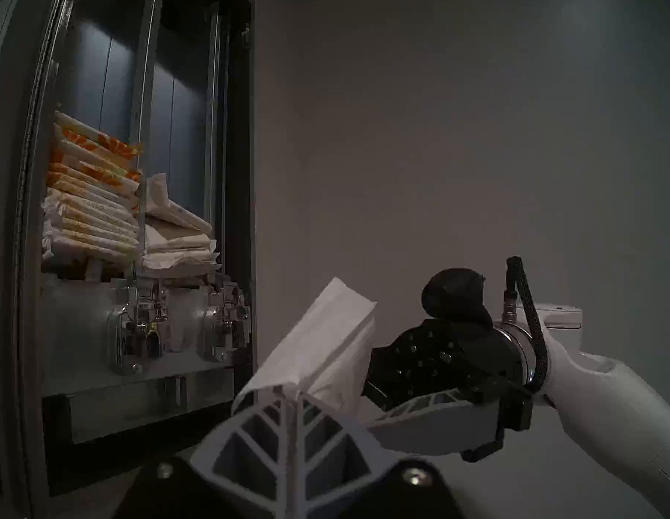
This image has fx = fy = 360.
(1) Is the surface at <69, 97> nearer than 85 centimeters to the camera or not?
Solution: yes
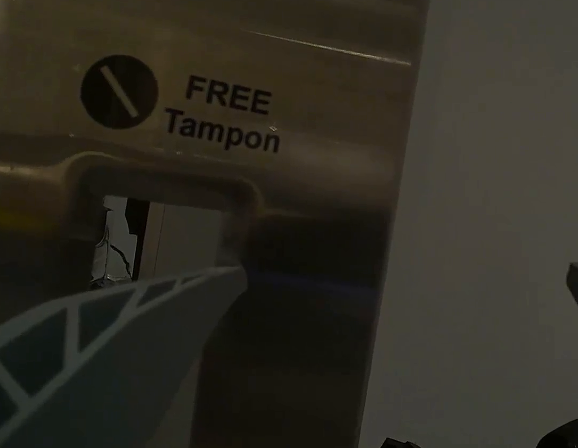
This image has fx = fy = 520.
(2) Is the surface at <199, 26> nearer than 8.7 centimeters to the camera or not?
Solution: no
